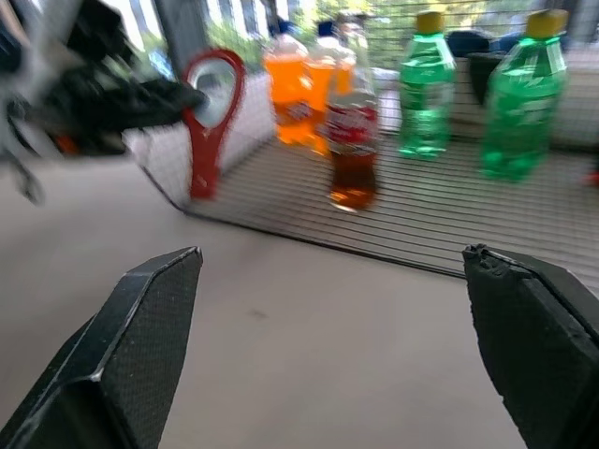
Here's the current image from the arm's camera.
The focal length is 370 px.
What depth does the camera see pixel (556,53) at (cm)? approximately 32.9 cm
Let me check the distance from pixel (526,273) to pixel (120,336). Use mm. approximately 78 mm
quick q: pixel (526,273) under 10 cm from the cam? yes
